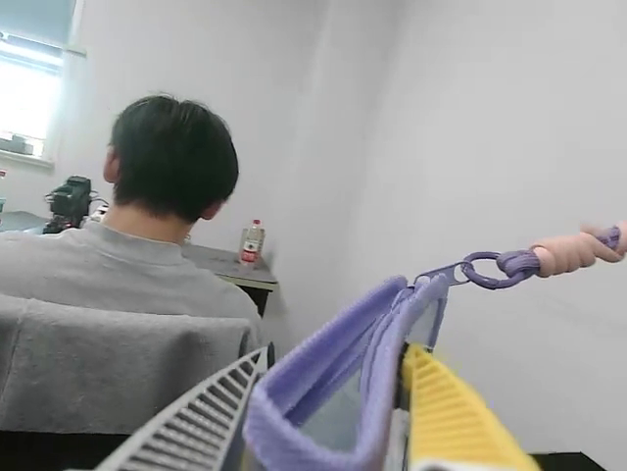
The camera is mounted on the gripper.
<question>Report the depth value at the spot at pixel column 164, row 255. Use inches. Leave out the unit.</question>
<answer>24.9</answer>
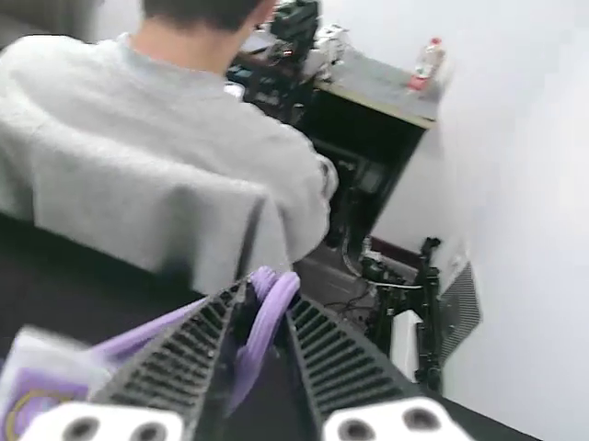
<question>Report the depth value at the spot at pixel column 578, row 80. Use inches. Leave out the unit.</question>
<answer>44.7</answer>
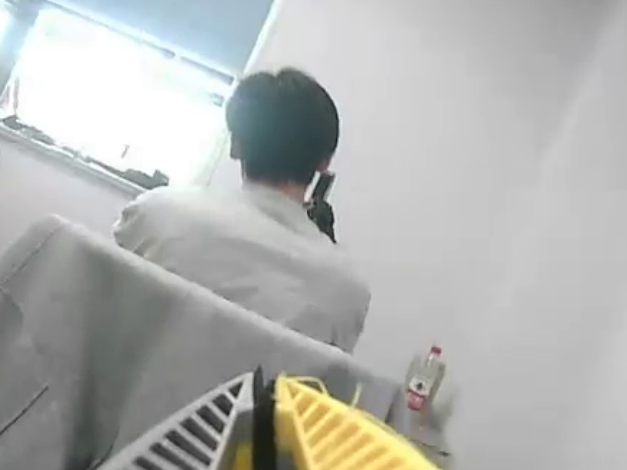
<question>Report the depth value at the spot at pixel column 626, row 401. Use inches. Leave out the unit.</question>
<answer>61.6</answer>
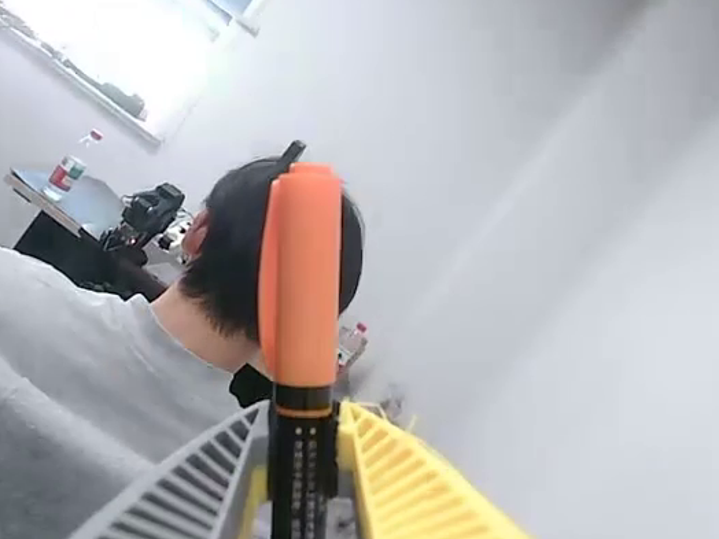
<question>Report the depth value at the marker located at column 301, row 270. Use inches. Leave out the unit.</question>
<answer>4.5</answer>
